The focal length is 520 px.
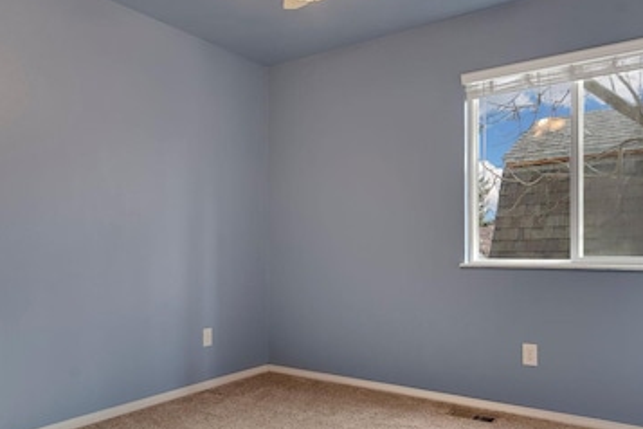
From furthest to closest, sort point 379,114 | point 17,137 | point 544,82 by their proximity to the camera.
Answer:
point 379,114 > point 544,82 > point 17,137

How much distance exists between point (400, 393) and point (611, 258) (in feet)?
4.85

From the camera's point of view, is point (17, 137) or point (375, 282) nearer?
point (17, 137)

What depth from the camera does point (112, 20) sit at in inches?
120

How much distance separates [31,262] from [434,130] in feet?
8.04

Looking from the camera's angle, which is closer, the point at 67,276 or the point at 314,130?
the point at 67,276

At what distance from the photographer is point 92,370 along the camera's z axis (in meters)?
2.81

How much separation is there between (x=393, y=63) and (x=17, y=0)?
7.22ft

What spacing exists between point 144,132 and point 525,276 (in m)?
2.40

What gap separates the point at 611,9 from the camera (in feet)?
9.39

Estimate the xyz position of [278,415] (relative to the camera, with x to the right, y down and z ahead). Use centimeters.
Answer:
(-25, 116, 293)

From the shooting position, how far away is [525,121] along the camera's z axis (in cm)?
319

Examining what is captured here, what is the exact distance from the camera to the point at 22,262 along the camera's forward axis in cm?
254

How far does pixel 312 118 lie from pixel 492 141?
4.31 feet

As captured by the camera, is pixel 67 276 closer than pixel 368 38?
Yes

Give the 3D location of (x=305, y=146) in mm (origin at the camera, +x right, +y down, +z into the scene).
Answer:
(-130, -495, 3962)

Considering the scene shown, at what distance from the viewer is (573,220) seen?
296 centimetres

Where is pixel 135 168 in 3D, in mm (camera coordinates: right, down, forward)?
(-1121, -270, 3129)

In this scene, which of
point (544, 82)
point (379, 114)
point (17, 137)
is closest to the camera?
point (17, 137)

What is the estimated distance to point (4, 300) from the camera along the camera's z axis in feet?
8.04

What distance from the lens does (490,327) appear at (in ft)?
10.2

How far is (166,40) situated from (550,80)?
2.31 m

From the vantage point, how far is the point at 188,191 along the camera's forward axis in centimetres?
347
